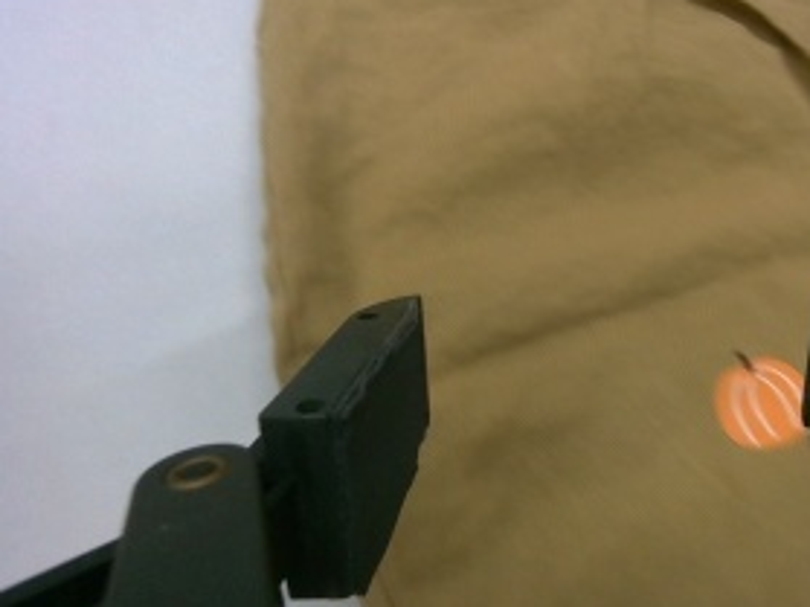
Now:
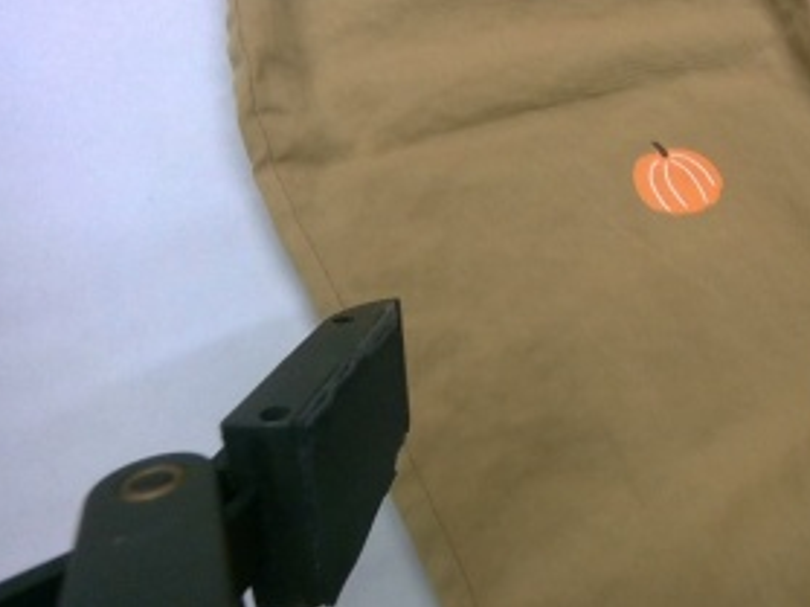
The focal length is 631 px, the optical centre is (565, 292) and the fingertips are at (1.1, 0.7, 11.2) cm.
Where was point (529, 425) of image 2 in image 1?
out of view
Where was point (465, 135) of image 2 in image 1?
[525, 352]
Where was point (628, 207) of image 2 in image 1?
[710, 440]
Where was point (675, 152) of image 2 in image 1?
[759, 363]
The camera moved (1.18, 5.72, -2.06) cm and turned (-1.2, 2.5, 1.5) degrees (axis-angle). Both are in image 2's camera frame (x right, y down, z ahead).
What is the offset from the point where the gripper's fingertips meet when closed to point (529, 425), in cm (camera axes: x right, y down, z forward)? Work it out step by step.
In image 1: out of view, so can't triangulate
Depth by eye ≈ 14.5 cm
Right of the camera = (x - centre x) × depth / focal length = (529 - 565) × 14.5 / 631 = -0.8 cm
Down from the camera = (y - centre y) × depth / focal length = (425 - 292) × 14.5 / 631 = 3.1 cm
From the fingertips = (right, down, depth) - fingertips = (-0.8, 3.1, 14.5) - (1.1, 0.7, 11.2) = (-1.9, 2.4, 3.3) cm
If I closed now, would that point be between the fingertips? no
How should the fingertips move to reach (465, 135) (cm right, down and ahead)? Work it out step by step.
In image 1: (525, 352)
Lens distortion: small
With the camera's turn undone = (525, 352) rotated by (1.2, -2.5, -1.5) degrees = (499, 340)
Disparity in y = 340 - 135 = 205 px
Pixels from centre = 340 - 292 = 48 px
Depth = (focal length × move down - pixels from centre × move ahead) / disparity = (631 × 5.72 - 48 × (-2.06)) / 205 = (3609.32 - (-98.88)) / 205 = 3708.2 / 205 = 18.1 cm
Right of the camera = (x - centre x) × depth / focal length = (465 - 565) × 18.1 / 631 = -2.9 cm
Down from the camera = (y - centre y) × depth / focal length = (135 - 292) × 18.1 / 631 = -4.5 cm
From the fingertips = (right, down, depth) - fingertips = (-2.9, -4.5, 18.1) - (1.1, 0.7, 11.2) = (-4.0, -5.2, 6.9) cm
If I closed now, would that point be between the fingertips? no
